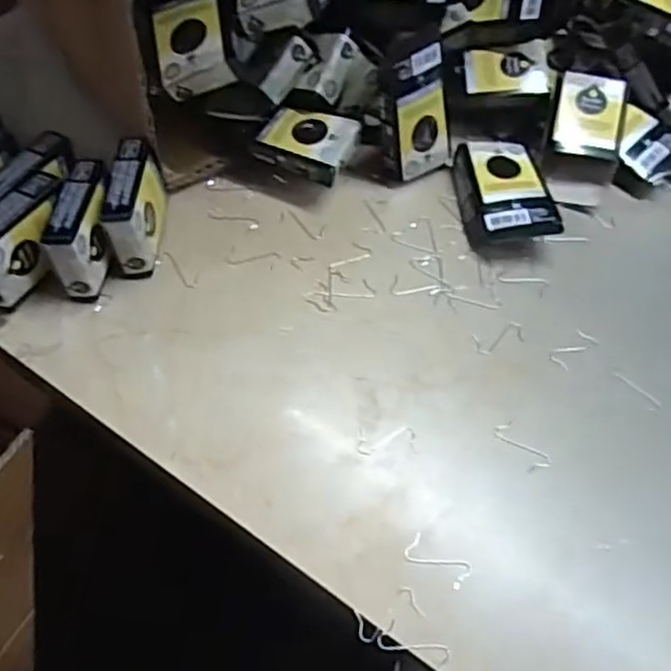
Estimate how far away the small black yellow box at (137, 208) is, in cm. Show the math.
Opposite edges: (146, 141), (123, 275)
Actual size ≈ 8.9 cm
Apparent size = √((146 - 123)² + (275 - 141)²) = 136 px
Focal length ≈ 680 px
Distance = focal length · actual size / apparent size = 680 · 8.9 / 136 = 44.5 cm
